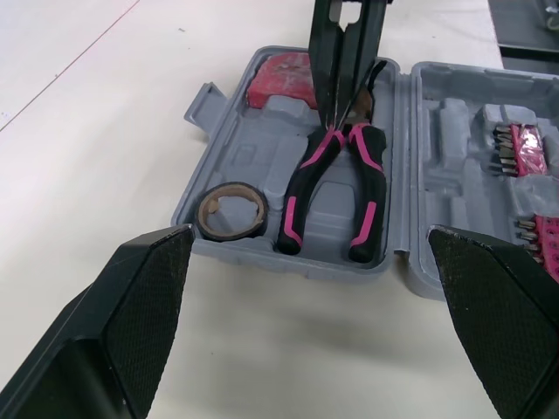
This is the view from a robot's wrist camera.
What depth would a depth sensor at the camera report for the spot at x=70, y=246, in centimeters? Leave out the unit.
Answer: 20.6
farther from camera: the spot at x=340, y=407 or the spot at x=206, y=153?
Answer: spot at x=206, y=153
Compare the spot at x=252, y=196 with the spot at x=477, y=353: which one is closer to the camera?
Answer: spot at x=477, y=353
